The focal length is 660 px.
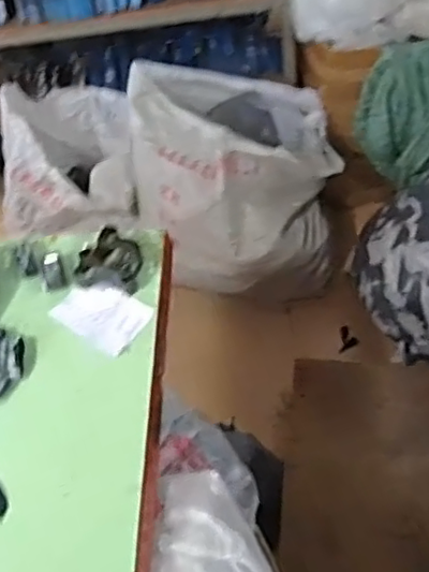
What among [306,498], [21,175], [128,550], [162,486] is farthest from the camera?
[21,175]

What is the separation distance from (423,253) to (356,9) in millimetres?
625

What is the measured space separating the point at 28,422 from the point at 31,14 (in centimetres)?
129.3

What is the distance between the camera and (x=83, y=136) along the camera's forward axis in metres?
1.978

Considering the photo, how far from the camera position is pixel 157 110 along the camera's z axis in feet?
6.053

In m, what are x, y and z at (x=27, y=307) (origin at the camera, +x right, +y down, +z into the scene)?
(-0.313, 0.032, 1.090)

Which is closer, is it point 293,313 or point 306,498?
point 306,498

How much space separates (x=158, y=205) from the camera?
6.214ft

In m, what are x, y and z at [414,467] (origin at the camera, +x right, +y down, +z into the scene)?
(0.424, 0.377, 1.545)

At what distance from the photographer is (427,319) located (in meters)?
1.691

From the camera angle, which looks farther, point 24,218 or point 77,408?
point 24,218

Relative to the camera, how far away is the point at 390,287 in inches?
68.00

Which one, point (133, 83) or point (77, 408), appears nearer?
point (77, 408)

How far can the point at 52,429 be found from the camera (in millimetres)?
964

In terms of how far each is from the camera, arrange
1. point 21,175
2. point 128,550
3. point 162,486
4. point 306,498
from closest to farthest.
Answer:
point 128,550
point 162,486
point 306,498
point 21,175

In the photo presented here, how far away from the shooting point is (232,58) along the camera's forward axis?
1.983 m

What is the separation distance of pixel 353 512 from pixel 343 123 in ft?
3.306

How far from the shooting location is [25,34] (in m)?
1.837

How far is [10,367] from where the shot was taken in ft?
3.325

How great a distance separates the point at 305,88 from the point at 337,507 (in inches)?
44.52

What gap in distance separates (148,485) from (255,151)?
107.3 centimetres

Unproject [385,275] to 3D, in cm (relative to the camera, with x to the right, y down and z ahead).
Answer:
(43.8, -3.9, 177.1)

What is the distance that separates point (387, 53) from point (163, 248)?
941 millimetres
